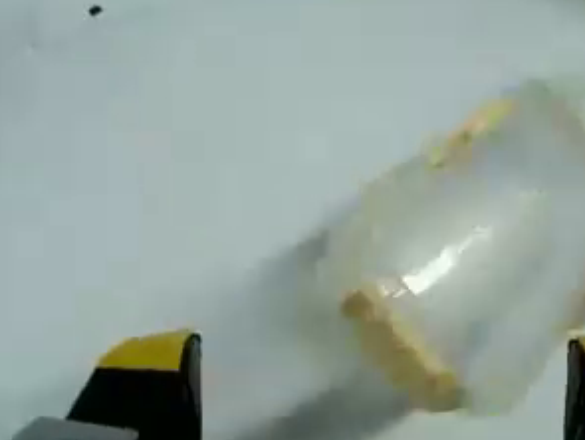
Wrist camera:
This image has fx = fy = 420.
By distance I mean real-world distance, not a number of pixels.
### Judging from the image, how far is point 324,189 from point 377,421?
~13.6 cm

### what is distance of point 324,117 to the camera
Looks like 26.0 cm.

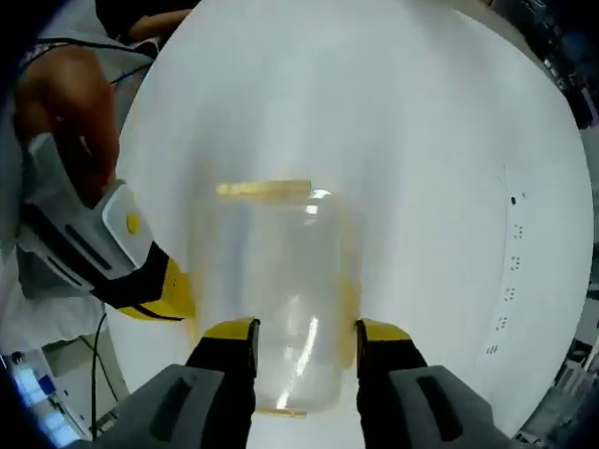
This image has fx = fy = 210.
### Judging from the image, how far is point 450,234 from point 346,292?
~12.7 cm

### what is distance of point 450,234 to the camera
Looks like 18.4 cm.

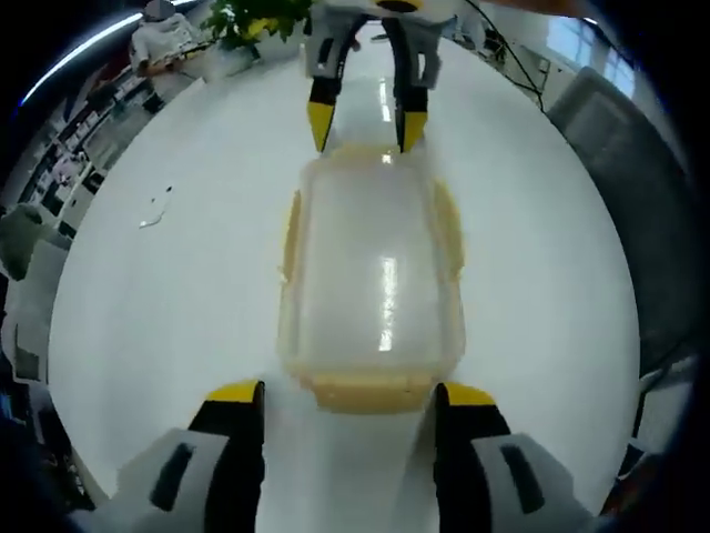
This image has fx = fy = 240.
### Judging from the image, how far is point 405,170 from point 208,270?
~18.6 cm

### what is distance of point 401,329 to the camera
Looks like 13.4 cm.

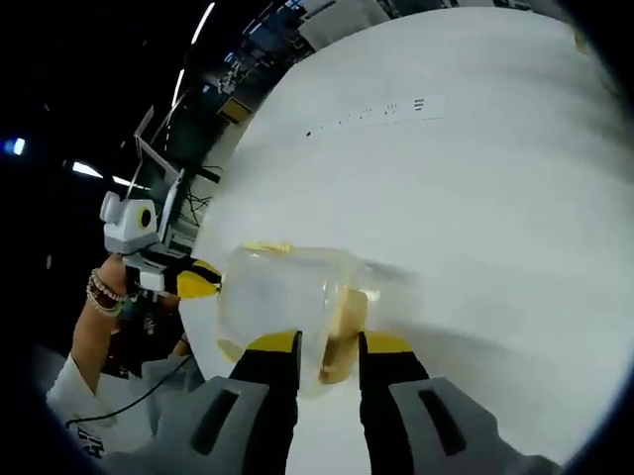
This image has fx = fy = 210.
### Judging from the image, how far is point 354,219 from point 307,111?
~33.9 cm

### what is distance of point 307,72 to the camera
Looks like 57.2 cm.

